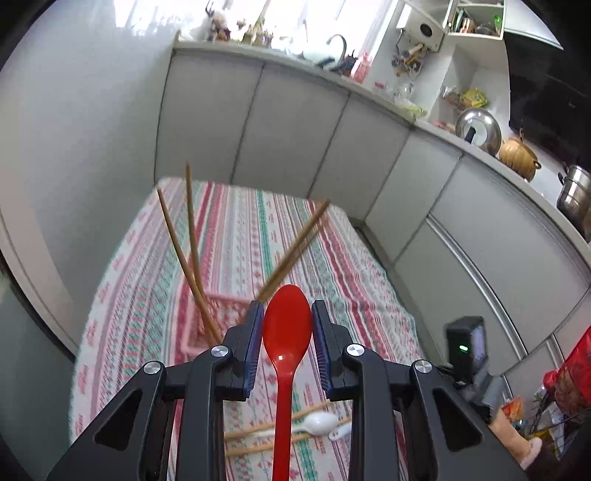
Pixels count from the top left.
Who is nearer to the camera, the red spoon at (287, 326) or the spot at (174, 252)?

the red spoon at (287, 326)

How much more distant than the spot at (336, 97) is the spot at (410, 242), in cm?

about 12.7 cm

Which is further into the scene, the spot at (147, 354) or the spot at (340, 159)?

the spot at (340, 159)

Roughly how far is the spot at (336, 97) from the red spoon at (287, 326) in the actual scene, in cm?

about 104.8 cm

